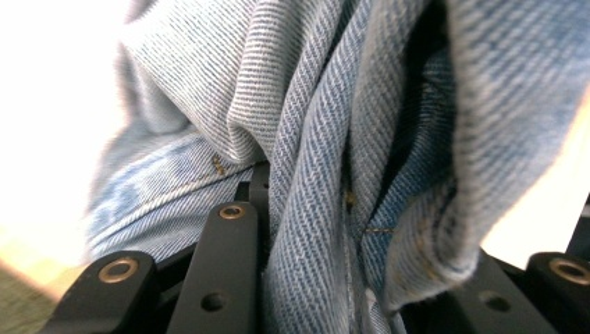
Q1. what's the real distance pixel (x=195, y=177) to pixel (x=198, y=28)
Use inches. Tell me briefly.
A1. I'd say 1.9 inches.

Q2. Figure out whether pixel (x=195, y=177) or pixel (x=589, y=196) is nearer the camera. Tell me briefly.
A2. Pixel (x=195, y=177), I think.

Q3. Give me the direct distance from pixel (x=508, y=84) to pixel (x=178, y=41). Use inches. Tell me briefly.
A3. Somewhere around 3.4 inches.

